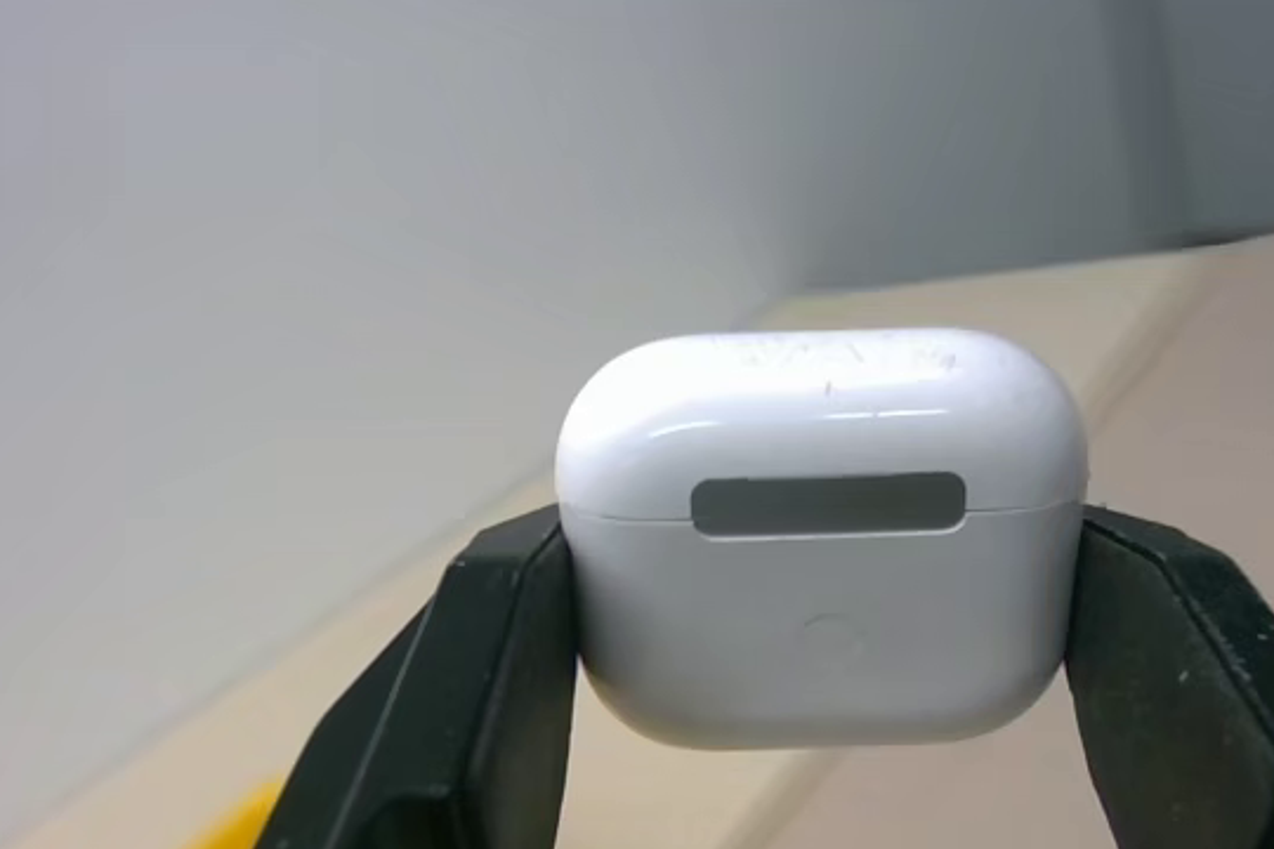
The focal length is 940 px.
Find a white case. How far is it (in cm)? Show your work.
Location: (822, 541)
Opposite edges: (571, 546), (1076, 532)
Size in the image = sqrt((1076 - 571)**2 + (546 - 532)**2) = 505 px
True size ~ 4.7 cm
Distance from the camera = focal length * true size / size in the image = 940 * 4.7 / 505 = 8.7 cm
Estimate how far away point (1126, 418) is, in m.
0.479
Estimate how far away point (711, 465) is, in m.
0.083
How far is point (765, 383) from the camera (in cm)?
8.4
